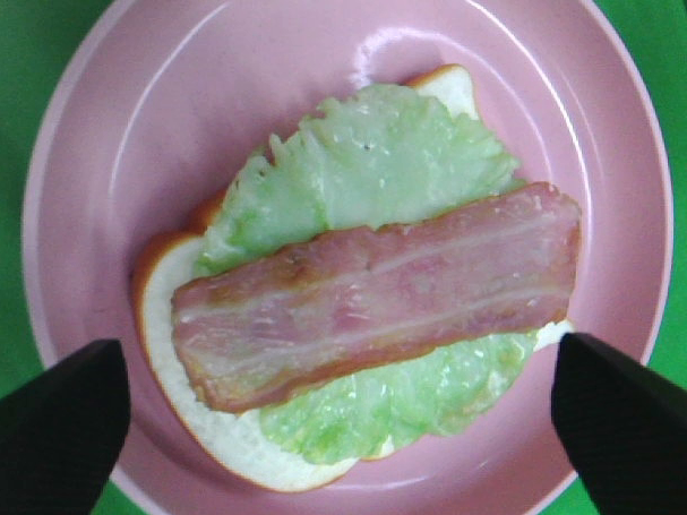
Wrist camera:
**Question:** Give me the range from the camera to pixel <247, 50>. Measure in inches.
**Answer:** 6.6 in

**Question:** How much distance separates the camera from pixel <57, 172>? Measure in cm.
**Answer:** 14.2 cm

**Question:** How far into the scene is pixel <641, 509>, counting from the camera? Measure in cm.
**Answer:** 8.8 cm

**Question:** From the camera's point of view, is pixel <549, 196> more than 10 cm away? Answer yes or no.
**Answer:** yes

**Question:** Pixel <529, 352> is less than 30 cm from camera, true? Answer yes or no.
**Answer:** yes

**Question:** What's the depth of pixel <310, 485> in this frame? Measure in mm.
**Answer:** 179 mm

